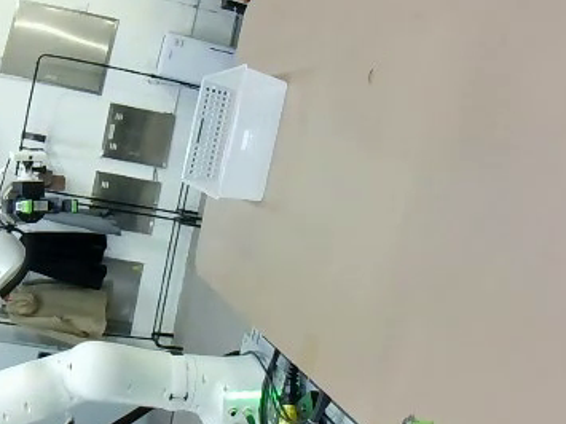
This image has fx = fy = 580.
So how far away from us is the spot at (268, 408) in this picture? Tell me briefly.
The camera is separated from the spot at (268, 408) by 0.994 m.
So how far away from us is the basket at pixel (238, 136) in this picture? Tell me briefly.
The camera is separated from the basket at pixel (238, 136) by 0.852 m.
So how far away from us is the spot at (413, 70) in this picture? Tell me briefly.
The camera is separated from the spot at (413, 70) by 0.570 m.
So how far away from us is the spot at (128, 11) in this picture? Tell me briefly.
The camera is separated from the spot at (128, 11) by 3.938 m.
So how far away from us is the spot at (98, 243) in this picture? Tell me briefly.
The camera is separated from the spot at (98, 243) by 4.011 m.
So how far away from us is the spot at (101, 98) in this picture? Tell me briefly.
The camera is separated from the spot at (101, 98) by 3.942 m.
